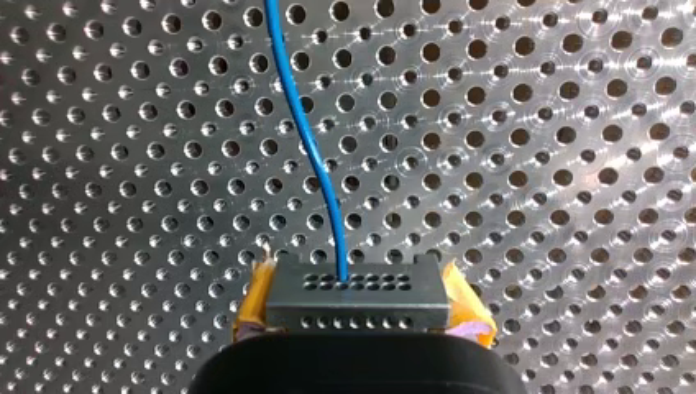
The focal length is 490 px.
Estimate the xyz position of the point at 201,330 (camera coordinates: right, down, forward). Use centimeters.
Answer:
(-8.7, 7.0, 28.9)

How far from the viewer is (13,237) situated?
0.934 feet

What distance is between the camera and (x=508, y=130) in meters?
0.230

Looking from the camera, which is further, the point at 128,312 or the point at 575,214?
the point at 128,312

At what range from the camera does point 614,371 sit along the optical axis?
263 mm

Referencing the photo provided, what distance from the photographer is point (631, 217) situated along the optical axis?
0.775 ft

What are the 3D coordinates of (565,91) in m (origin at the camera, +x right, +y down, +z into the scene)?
(0.097, -0.054, 0.225)

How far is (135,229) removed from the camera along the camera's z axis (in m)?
0.274

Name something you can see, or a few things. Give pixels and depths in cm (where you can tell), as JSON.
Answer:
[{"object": "blue cable", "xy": [317, 155]}, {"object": "connector", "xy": [353, 297], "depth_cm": 11.3}]

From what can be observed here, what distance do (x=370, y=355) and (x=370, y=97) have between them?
172 mm

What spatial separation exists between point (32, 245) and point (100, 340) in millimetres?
69

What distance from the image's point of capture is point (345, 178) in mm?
248

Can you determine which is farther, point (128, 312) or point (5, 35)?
point (128, 312)

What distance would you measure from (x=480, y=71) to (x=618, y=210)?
0.308ft

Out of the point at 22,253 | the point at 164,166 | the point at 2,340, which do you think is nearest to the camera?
the point at 164,166

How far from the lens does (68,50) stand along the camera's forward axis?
0.803 feet

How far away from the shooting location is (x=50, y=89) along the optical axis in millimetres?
252

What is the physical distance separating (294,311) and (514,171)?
0.526 feet
